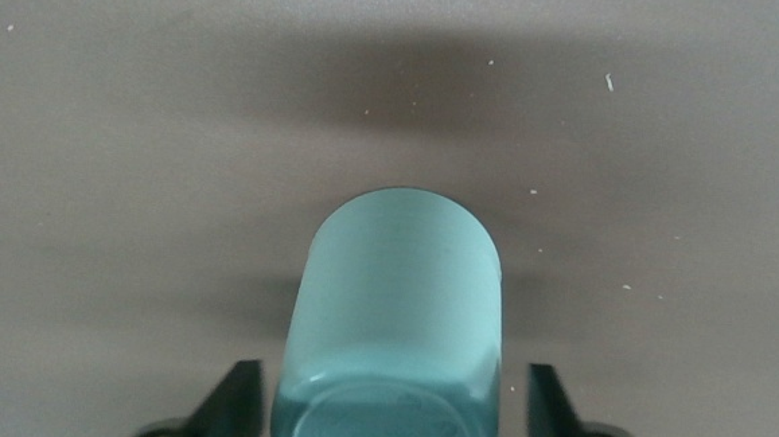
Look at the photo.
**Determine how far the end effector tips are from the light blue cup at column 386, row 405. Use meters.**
Looks like 0.049 m.

